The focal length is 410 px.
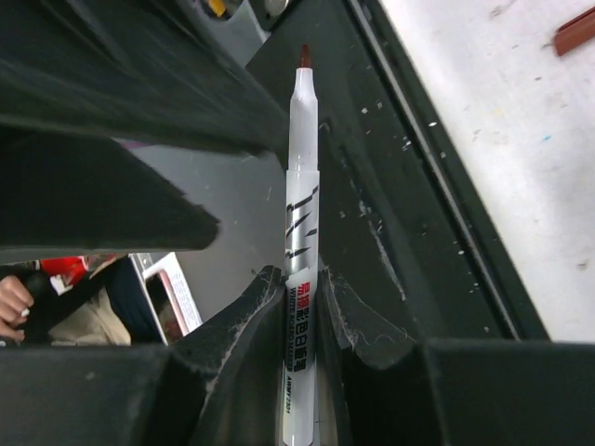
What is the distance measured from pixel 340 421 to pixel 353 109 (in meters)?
0.291

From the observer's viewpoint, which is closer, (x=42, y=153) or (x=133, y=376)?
(x=133, y=376)

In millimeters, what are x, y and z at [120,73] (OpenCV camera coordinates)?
(-38, -32, 87)

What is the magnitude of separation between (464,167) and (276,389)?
0.220 meters

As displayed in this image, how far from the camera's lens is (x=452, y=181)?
0.278 meters

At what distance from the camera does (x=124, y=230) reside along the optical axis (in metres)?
0.148

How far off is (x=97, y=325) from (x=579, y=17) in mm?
1060

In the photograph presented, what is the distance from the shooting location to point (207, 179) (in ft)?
1.627

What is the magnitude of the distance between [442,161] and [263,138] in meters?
0.213

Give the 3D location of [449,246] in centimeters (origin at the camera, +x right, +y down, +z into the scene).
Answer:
(11.1, 1.7, 29.0)

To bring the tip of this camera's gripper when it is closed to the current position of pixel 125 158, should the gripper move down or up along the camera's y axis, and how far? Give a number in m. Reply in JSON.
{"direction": "up", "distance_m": 0.044}

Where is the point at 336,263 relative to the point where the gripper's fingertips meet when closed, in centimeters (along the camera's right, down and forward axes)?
(3.5, 1.9, 22.2)

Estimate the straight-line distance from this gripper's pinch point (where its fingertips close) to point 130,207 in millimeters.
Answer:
68

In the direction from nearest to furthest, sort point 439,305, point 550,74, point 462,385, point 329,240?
point 462,385, point 550,74, point 439,305, point 329,240

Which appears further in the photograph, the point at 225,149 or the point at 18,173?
the point at 18,173

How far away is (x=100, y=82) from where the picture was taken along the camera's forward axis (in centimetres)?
8.4

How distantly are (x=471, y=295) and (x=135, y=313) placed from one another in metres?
0.810

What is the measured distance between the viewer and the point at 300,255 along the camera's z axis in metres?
0.123

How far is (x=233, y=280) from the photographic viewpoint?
1.660 ft

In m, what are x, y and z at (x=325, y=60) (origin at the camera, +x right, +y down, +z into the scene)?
(0.024, -0.133, 0.328)

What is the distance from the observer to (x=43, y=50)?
0.081 m

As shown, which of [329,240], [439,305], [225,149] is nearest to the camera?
[225,149]

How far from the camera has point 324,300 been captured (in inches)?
4.10

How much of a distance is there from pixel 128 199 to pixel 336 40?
23.2 cm

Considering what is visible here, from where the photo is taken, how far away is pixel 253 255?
0.463m

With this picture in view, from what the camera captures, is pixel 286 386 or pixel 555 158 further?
pixel 555 158

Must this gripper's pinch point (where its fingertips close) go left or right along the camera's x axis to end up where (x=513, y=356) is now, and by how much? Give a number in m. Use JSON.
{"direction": "right", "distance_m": 0.016}
